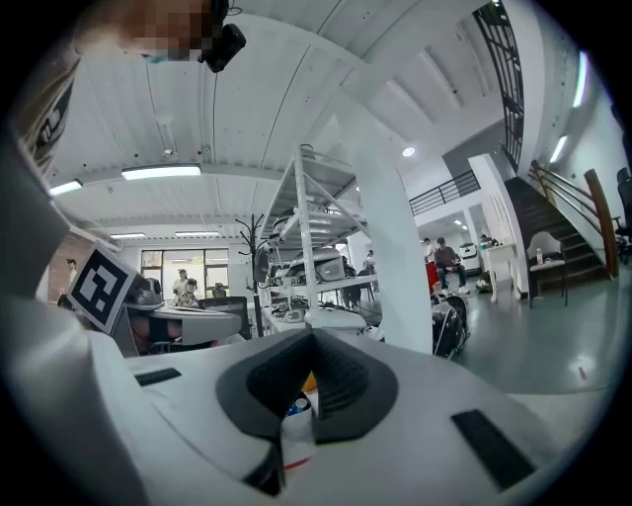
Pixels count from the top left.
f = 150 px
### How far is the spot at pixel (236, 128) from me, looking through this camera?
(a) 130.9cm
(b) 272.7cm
a

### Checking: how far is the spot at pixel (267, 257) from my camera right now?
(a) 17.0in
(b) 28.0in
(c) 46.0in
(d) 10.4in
c

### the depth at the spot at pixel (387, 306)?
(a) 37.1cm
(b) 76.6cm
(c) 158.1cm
b

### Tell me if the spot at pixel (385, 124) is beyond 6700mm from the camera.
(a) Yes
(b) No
b

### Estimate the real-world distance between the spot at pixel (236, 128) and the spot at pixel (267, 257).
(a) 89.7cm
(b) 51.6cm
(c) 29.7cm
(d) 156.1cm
d

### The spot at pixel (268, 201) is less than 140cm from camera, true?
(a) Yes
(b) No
b

